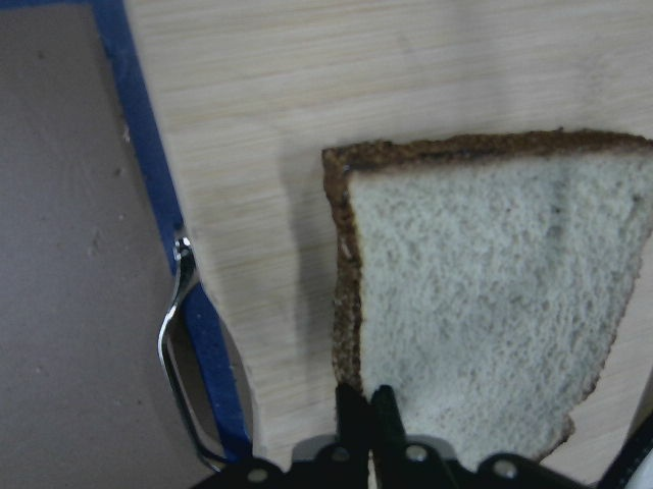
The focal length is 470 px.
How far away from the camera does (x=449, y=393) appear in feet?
0.508

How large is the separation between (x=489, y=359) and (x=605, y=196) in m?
0.062

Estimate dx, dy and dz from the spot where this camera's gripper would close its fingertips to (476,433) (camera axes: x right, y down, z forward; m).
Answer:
(0.041, 0.009, 0.007)

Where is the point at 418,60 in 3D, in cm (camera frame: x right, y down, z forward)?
(2.3, -4.7, 12.0)

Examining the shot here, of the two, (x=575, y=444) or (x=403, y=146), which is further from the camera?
(x=575, y=444)

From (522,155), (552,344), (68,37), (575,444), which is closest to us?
(68,37)

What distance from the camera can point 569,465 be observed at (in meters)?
0.227

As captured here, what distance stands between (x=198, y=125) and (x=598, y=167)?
113mm

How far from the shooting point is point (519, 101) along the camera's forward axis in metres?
0.134

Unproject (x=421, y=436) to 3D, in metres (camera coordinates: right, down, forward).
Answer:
(0.028, 0.057, 0.141)

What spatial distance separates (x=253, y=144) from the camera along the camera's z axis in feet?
0.385

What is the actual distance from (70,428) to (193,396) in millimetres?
39

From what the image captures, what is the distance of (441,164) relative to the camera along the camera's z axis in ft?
0.399

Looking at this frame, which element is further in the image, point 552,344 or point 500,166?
point 552,344

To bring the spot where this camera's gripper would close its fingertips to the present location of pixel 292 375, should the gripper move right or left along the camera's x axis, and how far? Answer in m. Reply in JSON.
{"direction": "left", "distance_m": 0.023}

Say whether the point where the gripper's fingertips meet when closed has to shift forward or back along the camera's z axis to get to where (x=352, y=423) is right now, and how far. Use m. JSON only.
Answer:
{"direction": "back", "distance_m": 0.029}

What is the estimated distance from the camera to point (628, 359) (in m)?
0.203

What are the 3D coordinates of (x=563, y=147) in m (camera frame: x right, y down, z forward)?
(0.066, -0.027, 0.133)

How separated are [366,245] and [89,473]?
12.5 centimetres

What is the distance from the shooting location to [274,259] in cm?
13.2

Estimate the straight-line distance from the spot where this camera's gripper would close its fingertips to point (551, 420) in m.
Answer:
0.073

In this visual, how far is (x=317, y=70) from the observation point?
114 millimetres

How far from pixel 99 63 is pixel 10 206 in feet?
0.140

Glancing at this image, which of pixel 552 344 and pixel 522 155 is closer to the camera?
pixel 522 155

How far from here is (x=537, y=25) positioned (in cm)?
12.7

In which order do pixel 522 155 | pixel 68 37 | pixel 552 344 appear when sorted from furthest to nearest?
pixel 552 344 → pixel 522 155 → pixel 68 37

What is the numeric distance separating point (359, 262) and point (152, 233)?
58 millimetres
